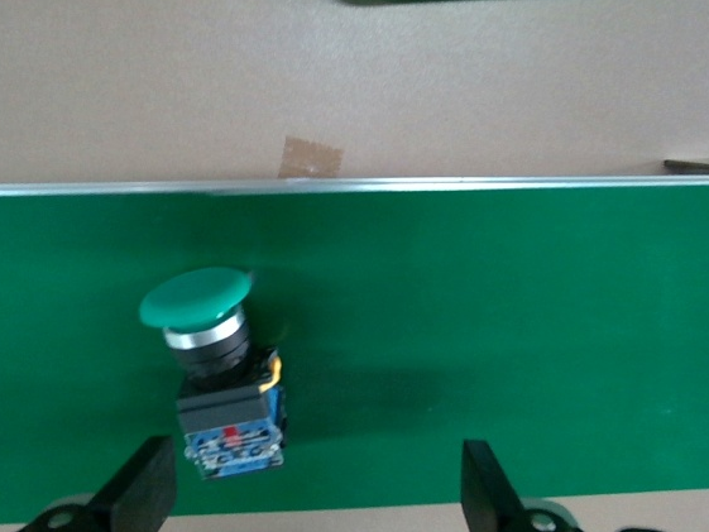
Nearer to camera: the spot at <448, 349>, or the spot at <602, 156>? spot at <448, 349>
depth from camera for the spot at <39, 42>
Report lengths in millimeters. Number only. 224
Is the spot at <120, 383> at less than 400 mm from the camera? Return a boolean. true
